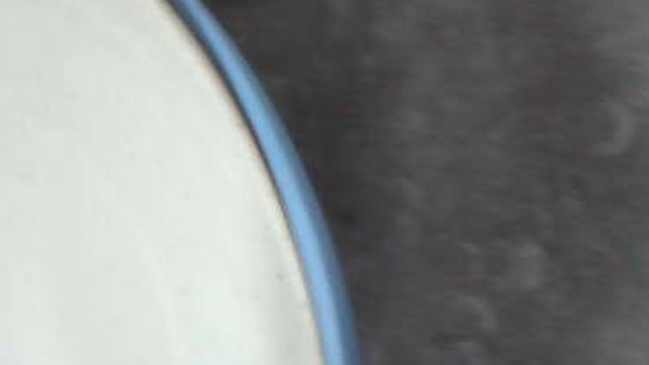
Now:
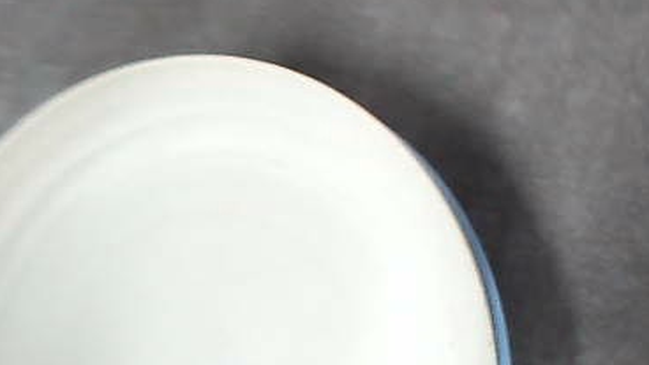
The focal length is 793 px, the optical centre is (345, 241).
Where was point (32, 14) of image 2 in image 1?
out of view
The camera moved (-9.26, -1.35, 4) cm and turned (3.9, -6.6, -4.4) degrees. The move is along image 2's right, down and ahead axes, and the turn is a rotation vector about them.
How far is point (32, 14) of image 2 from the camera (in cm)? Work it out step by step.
Match in image 1: out of view, so can't triangulate
Estimated depth: about 34.2 cm
